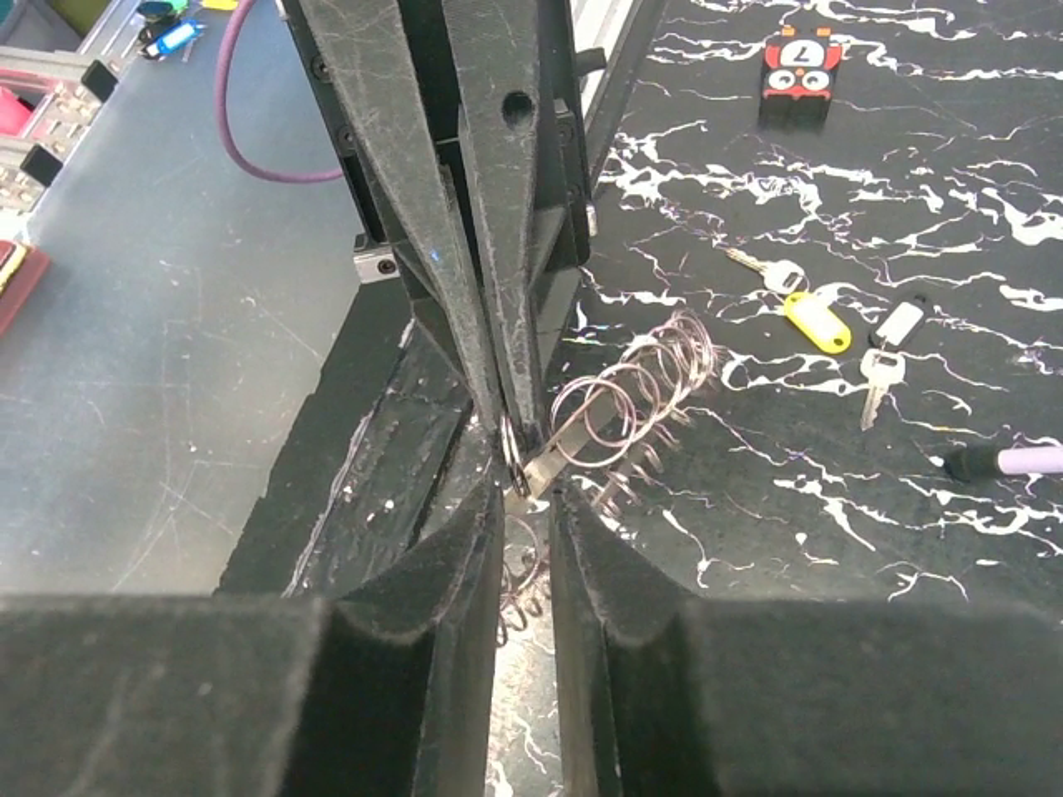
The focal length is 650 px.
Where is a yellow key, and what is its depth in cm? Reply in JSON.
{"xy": [809, 314], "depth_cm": 41.7}
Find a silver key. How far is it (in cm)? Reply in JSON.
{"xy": [881, 366], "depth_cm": 40.0}
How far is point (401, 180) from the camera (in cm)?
15.4
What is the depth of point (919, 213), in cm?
43.1
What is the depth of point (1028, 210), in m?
0.416
